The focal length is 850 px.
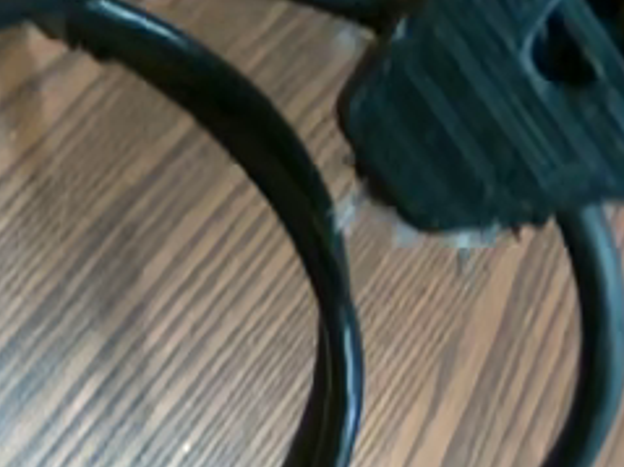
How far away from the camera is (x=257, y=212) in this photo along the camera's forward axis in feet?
0.627

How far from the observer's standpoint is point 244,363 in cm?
18.5

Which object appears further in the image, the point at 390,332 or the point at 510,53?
the point at 390,332

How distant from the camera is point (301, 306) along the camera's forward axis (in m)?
0.197

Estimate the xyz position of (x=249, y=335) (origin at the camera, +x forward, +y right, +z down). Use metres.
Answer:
(0.187, -0.014, 0.022)

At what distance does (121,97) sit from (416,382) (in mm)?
103

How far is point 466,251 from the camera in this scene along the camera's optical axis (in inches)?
9.25

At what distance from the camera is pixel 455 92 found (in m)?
0.073

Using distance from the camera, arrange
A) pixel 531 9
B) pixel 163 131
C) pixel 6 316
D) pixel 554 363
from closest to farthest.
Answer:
1. pixel 531 9
2. pixel 6 316
3. pixel 163 131
4. pixel 554 363

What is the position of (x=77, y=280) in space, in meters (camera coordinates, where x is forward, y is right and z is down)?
(0.161, -0.046, 0.009)

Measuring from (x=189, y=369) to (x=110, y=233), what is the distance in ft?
0.109

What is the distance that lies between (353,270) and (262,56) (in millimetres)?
54

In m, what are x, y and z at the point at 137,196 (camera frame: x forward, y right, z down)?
(0.172, -0.036, -0.008)

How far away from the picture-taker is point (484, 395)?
23.4cm

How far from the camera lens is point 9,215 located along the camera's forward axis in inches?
6.02

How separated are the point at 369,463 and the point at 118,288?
78mm

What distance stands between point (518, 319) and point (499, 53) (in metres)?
0.183

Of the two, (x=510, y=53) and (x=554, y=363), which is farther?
(x=554, y=363)

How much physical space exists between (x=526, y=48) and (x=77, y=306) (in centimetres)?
11.2

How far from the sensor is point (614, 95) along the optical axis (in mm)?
72

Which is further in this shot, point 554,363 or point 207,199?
point 554,363

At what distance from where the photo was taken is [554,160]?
73 millimetres

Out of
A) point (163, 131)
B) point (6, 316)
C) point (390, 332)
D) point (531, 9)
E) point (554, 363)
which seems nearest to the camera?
point (531, 9)
